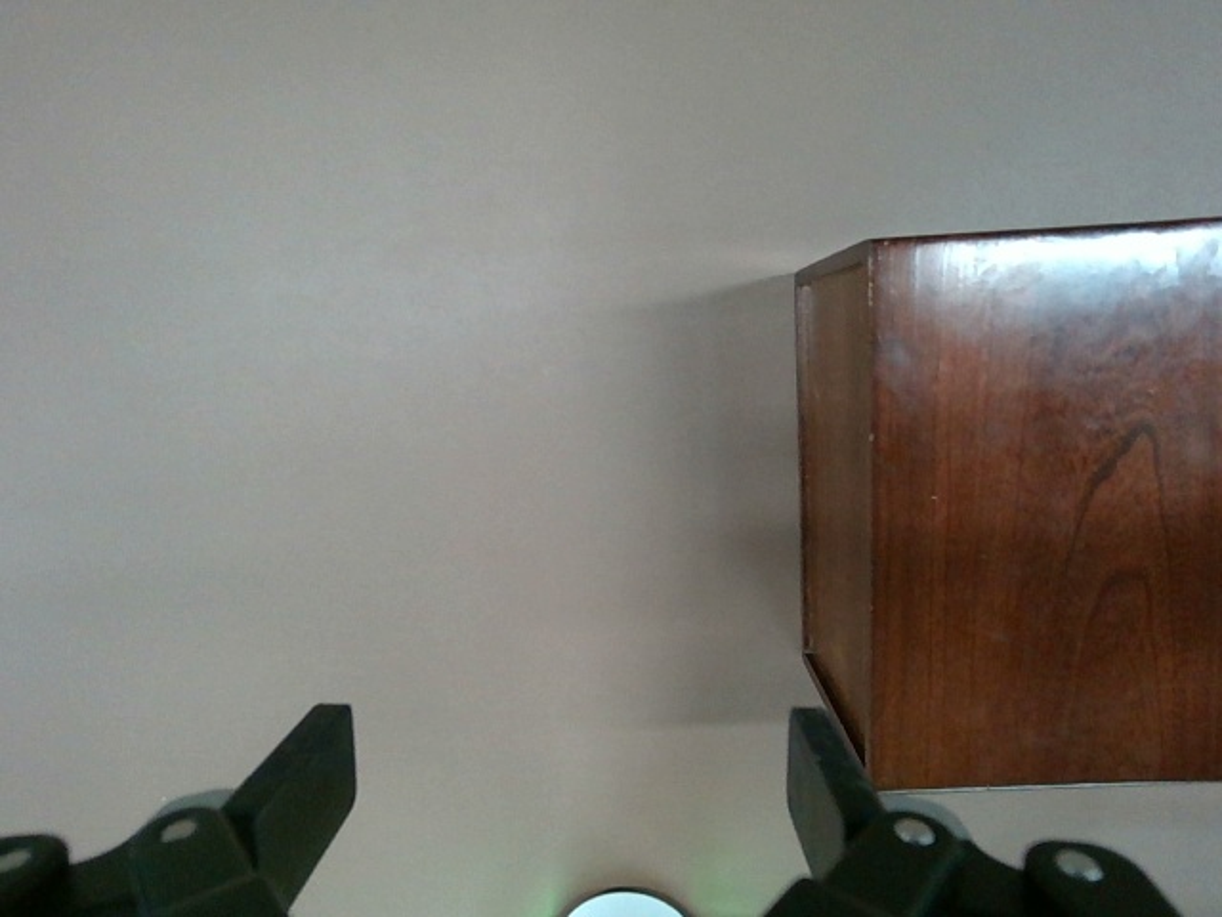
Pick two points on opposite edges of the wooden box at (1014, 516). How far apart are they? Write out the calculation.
Physical span ~ 33.6 cm
Edge pixels: (1008, 234), (1021, 782)
Span in pixels = sqrt((1021 - 1008)**2 + (782 - 234)**2) = 548 px
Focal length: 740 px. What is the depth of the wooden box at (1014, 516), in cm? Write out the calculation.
Distance from the camera = focal length * physical span / span in pixels = 740 * 33.6 / 548 = 45.4 cm
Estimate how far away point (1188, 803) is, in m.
0.689
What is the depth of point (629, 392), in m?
0.646
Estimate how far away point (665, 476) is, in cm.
65.7
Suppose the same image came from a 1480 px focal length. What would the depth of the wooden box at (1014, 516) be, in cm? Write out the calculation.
Distance from the camera = focal length * physical span / span in pixels = 1480 * 33.6 / 548 = 90.7 cm
